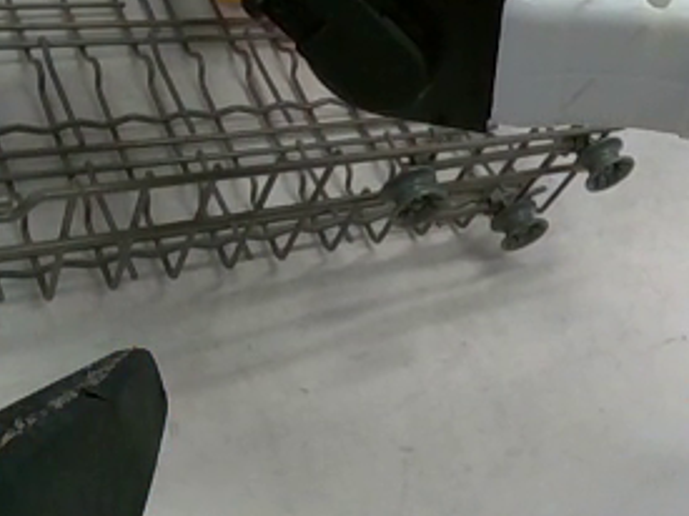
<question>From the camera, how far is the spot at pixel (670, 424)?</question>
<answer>54.3 cm.</answer>
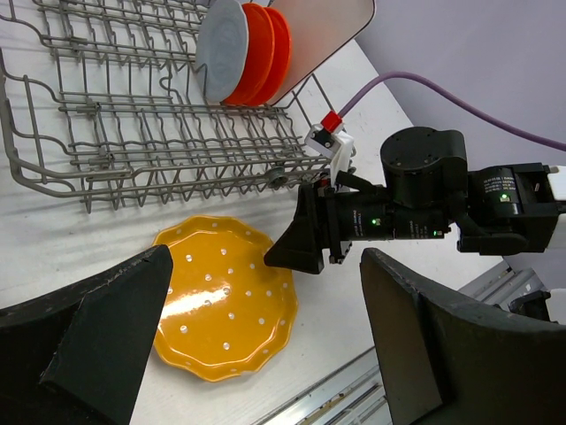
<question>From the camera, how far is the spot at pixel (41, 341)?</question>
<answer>7.0 cm.</answer>
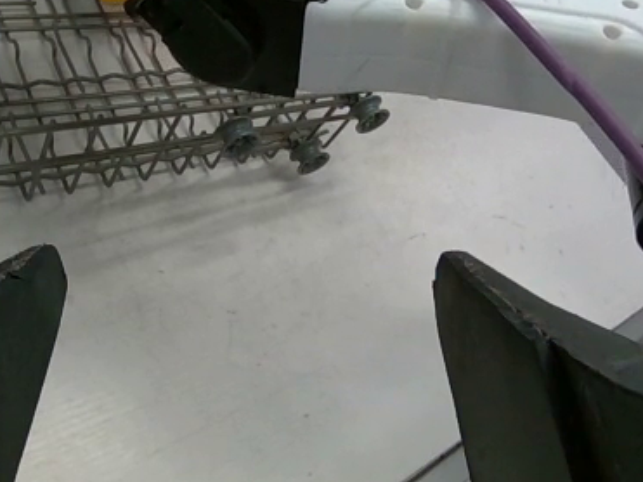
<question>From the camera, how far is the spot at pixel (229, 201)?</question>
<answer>52.9 cm.</answer>
